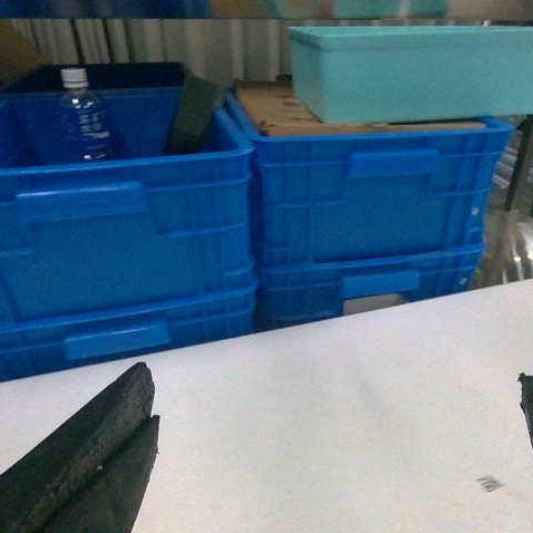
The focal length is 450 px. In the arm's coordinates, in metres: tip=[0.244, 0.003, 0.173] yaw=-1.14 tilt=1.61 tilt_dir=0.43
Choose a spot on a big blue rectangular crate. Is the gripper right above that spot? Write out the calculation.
Big blue rectangular crate: pixel (44, 234)
Spot straight below the gripper: below the image
Error right in the image ~ -0.247 m
Error up in the image ~ 0.308 m
Image right, in the arm's axes = (cos(yaw), sin(yaw)) = (cos(-1.14), sin(-1.14)) = (0.418, -0.909)
Image up, in the arm's axes = (-sin(yaw), cos(yaw)) = (0.909, 0.418)
Move = error right * image right + error up * image up = -0.247 * (0.418, -0.909) + 0.308 * (0.909, 0.418) = (0.177, 0.353) m
Goal = tip + move = (0.244, 0.003) + (0.177, 0.353) = (0.421, 0.356) m
Distance to move = sqrt(0.177**2 + 0.353**2) = 0.395 m
Lined up (within 0.02 m)? 0.395 >= 0.02, so no
